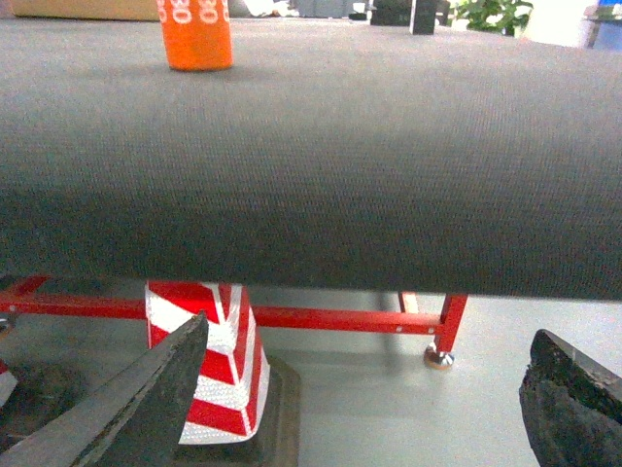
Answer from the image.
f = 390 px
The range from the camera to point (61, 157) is 17 centimetres.
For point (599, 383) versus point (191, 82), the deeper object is point (191, 82).
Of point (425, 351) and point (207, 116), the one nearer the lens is point (207, 116).
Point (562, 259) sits 16 centimetres from the camera.
